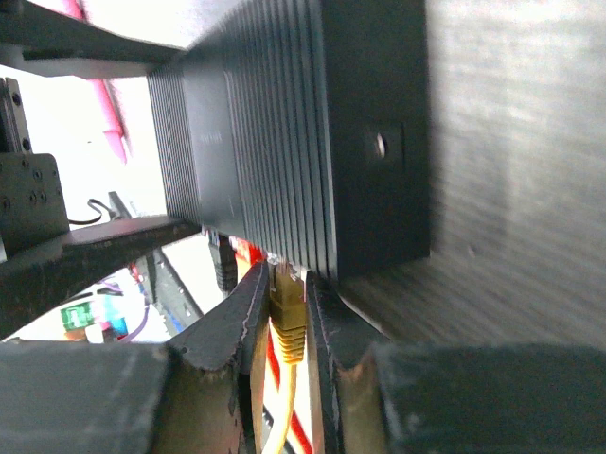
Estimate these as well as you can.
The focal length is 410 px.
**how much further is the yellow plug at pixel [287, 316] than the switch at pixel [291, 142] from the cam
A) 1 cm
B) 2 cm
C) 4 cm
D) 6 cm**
C

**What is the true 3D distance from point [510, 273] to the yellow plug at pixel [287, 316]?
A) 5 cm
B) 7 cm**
B

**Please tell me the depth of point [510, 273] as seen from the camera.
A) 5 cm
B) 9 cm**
B

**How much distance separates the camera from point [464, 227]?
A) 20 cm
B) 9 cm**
B

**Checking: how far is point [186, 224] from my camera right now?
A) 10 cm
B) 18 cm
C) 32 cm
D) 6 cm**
B

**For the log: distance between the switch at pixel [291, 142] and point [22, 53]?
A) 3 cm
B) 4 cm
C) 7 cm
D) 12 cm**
D

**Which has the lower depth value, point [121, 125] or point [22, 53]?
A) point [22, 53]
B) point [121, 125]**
A

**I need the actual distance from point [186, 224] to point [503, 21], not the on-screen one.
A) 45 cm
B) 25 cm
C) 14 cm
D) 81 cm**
C

